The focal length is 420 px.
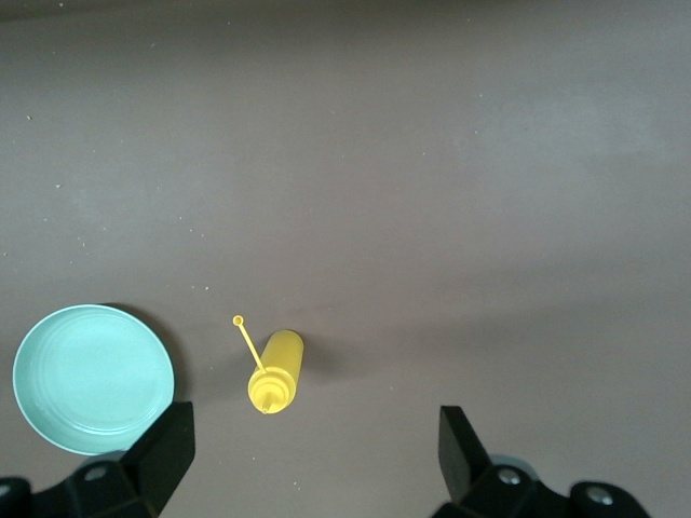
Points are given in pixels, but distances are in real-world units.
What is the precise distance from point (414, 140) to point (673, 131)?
342 mm

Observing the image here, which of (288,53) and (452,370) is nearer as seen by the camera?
(288,53)

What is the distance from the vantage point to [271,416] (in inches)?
22.17

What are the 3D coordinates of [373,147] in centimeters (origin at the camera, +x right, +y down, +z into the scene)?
(3.2, -14.4, 52.9)

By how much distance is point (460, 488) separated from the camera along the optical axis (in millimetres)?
119

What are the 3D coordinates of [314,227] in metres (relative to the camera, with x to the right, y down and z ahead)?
(-0.043, -0.043, 0.537)

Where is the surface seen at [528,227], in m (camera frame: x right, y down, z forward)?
(0.237, -0.044, 0.547)

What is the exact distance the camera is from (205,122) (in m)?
0.52

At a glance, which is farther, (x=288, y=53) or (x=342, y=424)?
(x=342, y=424)

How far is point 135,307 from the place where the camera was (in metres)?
0.54

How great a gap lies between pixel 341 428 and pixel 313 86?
1.477 ft

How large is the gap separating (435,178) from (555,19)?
0.25m

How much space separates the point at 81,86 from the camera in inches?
20.04

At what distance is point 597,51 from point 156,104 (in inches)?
22.08

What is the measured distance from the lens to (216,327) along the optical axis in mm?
547

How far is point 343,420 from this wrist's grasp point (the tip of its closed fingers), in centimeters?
43.2

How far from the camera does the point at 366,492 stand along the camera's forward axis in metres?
0.58

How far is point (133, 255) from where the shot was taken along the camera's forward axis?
53.3cm

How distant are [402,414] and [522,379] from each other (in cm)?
17.1

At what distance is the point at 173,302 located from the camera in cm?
54.2

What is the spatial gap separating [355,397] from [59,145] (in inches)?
19.57

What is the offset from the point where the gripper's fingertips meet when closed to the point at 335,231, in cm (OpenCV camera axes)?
(-0.6, -9.7, 37.5)

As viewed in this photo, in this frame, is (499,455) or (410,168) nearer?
(410,168)

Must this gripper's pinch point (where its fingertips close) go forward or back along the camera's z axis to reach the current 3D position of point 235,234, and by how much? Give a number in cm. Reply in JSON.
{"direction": "forward", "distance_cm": 37.1}

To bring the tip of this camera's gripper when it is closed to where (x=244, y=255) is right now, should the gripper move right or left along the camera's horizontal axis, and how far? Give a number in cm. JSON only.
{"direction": "left", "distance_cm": 12.2}
